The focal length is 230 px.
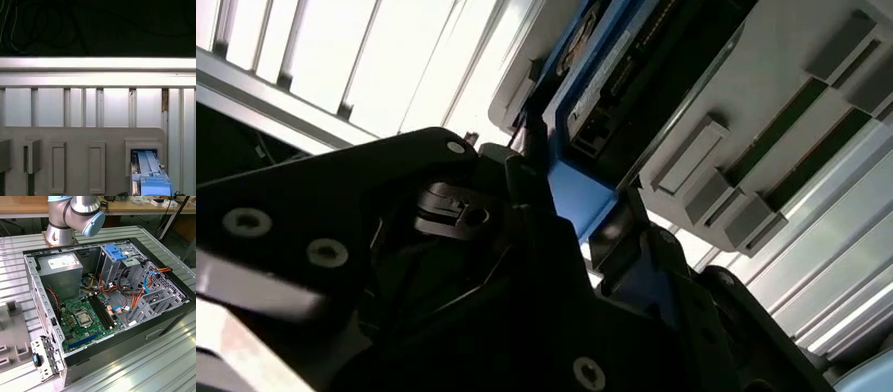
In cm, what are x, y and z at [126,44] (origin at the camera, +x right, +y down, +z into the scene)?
(13.6, -25.0, 108.4)

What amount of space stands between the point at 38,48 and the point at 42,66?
90.9 centimetres

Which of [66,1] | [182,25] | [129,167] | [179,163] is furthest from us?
[66,1]

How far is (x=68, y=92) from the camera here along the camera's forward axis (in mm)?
292

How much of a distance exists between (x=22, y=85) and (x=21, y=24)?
982 millimetres

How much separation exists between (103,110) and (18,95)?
104mm

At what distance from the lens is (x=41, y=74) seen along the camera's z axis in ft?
0.97

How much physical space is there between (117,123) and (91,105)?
0.04 m

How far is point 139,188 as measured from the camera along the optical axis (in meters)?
0.14

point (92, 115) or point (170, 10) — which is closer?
point (92, 115)

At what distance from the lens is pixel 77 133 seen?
0.905 feet

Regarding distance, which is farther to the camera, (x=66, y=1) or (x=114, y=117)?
(x=66, y=1)

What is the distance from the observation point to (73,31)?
1.13 meters

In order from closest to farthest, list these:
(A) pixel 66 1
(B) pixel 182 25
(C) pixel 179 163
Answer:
(C) pixel 179 163 < (B) pixel 182 25 < (A) pixel 66 1

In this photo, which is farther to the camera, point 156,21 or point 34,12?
point 34,12

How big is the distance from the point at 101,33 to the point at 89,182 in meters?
0.93

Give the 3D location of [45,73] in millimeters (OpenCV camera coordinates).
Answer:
(-62, -30, 295)

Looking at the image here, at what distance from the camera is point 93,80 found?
0.938 ft

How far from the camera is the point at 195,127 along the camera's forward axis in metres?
0.27

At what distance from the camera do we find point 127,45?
1082 millimetres

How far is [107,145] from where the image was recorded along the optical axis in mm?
270

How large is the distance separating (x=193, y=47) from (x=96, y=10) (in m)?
0.48

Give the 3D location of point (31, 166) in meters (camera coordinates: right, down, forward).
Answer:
(-0.072, 0.075, 0.259)
